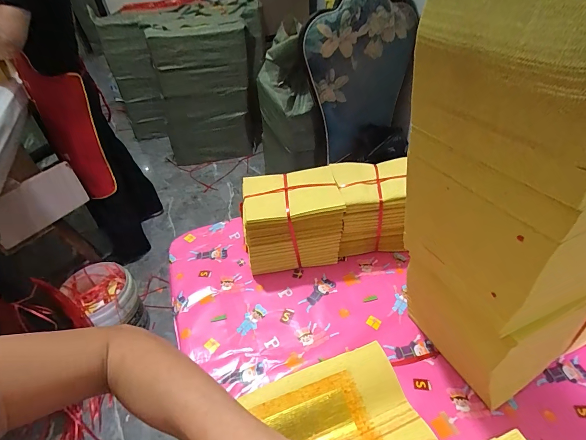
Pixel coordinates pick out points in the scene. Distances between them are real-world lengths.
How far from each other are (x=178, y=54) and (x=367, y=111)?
1182 millimetres

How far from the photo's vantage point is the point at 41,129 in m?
1.447

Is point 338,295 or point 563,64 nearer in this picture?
point 563,64

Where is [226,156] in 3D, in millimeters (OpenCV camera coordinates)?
(-462, -442, 2268)

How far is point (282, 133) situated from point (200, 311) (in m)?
1.046

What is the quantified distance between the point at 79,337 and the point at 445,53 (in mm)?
385

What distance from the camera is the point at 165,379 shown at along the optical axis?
274 mm

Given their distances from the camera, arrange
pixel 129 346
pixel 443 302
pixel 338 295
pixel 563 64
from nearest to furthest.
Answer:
pixel 563 64 → pixel 129 346 → pixel 443 302 → pixel 338 295

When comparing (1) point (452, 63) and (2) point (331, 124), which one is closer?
(1) point (452, 63)

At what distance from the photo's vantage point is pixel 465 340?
411mm

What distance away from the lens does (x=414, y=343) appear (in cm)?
49.7

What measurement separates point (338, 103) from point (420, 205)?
87.0 centimetres

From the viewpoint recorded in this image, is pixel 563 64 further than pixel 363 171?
No

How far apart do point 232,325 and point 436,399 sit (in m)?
0.314

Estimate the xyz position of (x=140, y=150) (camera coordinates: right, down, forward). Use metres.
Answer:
(-1.108, -0.504, 2.371)

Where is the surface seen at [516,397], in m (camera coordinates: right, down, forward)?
(0.298, 0.237, 0.435)

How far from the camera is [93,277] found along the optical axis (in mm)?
1267

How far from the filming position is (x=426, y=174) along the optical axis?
32.8 cm

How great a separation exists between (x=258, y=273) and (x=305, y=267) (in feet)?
0.283

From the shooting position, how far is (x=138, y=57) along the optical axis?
206.7 centimetres

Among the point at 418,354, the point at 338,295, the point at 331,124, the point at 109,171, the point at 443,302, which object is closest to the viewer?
the point at 443,302

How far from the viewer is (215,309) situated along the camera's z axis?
0.555 metres

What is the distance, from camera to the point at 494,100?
22.3 centimetres
